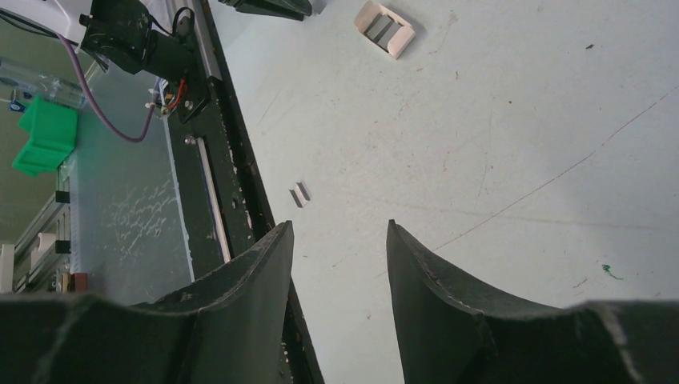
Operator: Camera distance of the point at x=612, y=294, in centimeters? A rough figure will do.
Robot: 22 cm
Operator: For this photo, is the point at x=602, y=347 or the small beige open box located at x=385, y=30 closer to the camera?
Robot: The point at x=602, y=347
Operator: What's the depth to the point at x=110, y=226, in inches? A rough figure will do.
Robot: 24 in
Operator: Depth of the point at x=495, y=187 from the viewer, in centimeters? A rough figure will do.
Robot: 27 cm
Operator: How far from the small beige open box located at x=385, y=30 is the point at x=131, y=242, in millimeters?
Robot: 512 mm
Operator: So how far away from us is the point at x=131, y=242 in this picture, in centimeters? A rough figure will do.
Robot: 57 cm
